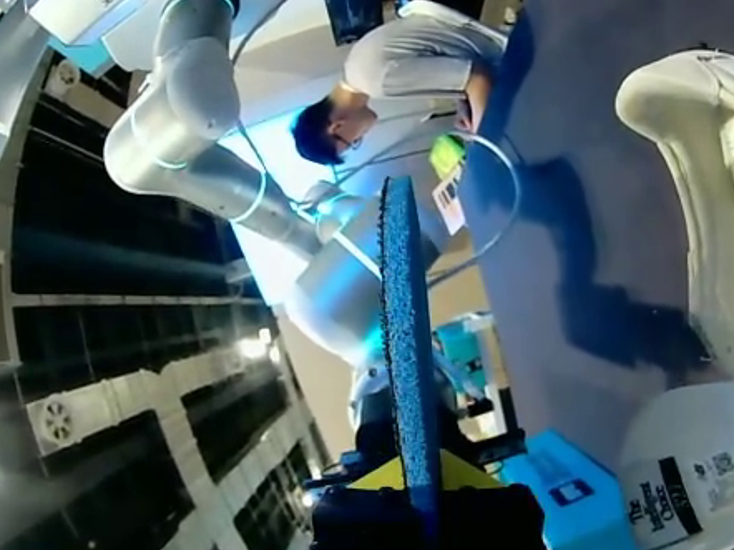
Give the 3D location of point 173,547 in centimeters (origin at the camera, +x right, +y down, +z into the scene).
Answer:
(-269.7, 323.2, 294.7)

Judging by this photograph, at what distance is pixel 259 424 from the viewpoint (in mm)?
5886

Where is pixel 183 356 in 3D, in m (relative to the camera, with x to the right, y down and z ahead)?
(-2.858, 1.129, 4.767)

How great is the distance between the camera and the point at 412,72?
837 millimetres

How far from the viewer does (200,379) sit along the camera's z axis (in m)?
4.958

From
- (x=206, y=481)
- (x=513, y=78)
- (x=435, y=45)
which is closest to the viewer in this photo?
(x=513, y=78)

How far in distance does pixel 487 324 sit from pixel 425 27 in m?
1.360

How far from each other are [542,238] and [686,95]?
1.444ft

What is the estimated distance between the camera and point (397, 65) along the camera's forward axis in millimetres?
837

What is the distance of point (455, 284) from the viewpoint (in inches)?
87.76

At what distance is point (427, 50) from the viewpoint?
2.706 ft

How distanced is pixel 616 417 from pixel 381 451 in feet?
1.159

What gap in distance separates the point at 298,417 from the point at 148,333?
3.634 meters

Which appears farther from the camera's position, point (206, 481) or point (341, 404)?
point (206, 481)

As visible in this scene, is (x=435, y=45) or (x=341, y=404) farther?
(x=341, y=404)

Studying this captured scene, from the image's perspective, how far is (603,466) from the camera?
37.8 centimetres

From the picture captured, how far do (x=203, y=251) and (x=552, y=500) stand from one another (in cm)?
643.4

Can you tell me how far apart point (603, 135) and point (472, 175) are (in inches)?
21.32

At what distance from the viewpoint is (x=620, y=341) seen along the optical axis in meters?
0.317

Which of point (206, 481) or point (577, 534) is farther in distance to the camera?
point (206, 481)

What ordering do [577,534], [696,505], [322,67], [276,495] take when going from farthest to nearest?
[276,495] > [322,67] > [577,534] > [696,505]

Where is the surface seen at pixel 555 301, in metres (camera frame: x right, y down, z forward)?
(0.291, 0.037, 0.489)

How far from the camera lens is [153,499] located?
10.306ft
